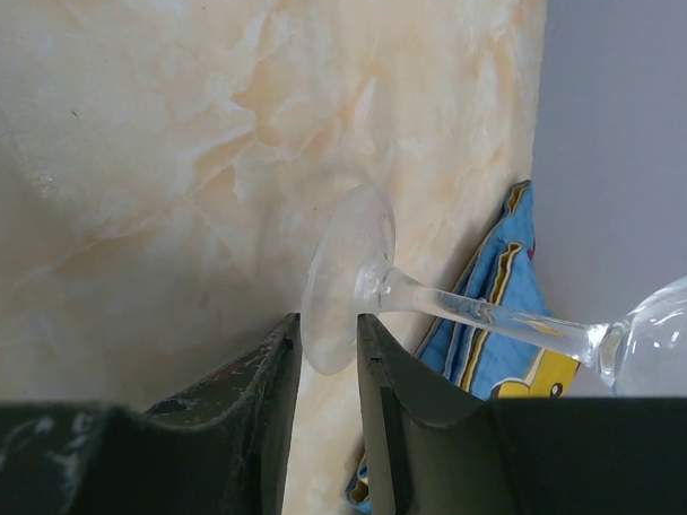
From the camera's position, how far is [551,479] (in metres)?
0.031

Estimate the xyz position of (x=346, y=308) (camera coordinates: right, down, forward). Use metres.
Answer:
(0.001, 0.019, 0.167)

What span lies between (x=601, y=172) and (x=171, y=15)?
0.316m

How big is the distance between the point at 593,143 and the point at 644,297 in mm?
122

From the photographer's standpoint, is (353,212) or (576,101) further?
(576,101)

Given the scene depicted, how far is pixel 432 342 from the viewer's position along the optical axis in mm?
223

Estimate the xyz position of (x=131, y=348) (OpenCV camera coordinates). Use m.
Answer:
(-0.053, 0.023, 0.109)

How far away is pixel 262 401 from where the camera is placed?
8.1 centimetres

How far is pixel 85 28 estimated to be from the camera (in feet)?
0.283

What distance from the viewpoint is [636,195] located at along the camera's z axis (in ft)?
1.022

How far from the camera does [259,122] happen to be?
0.404 feet

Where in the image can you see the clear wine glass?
[348, 238]

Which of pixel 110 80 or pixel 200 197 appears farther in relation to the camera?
pixel 200 197

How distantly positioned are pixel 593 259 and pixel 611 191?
2.17 inches

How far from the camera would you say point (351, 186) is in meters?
0.160

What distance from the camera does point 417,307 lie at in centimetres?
18.2

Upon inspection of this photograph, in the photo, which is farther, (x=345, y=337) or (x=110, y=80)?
(x=345, y=337)

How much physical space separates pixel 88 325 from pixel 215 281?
34mm
